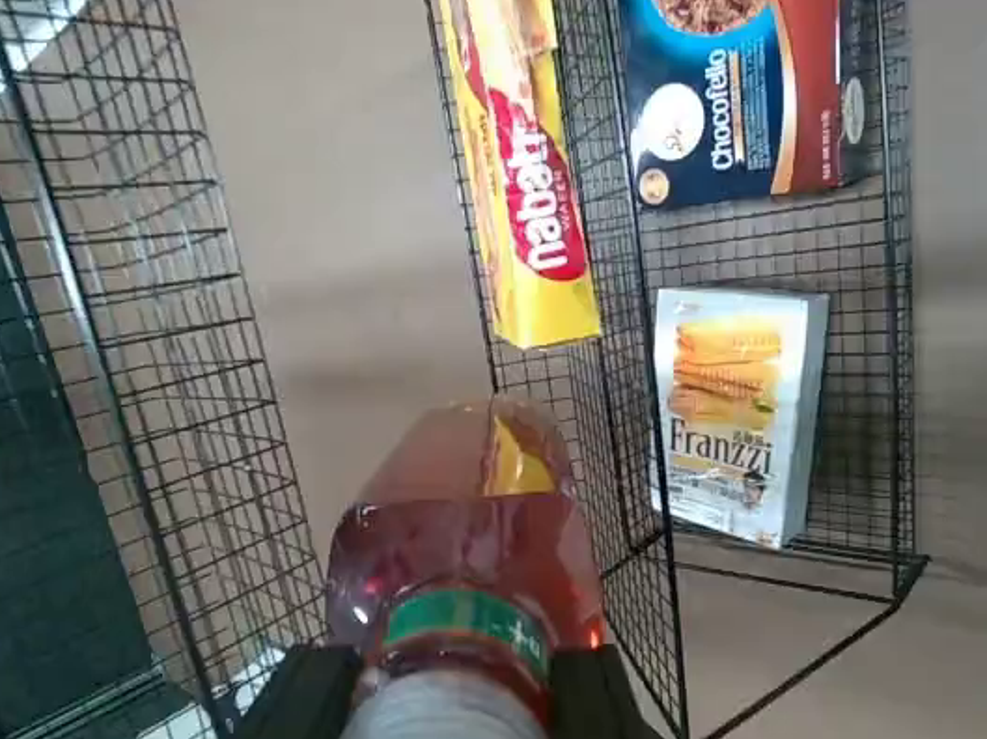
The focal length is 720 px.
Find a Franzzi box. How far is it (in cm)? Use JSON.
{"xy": [737, 415], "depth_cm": 45.1}
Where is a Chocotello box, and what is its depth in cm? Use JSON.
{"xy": [737, 90], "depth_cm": 38.0}
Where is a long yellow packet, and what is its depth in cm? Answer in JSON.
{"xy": [523, 163], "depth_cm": 29.6}
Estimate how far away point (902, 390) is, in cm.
43.1
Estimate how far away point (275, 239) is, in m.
0.818
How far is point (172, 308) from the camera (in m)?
1.048
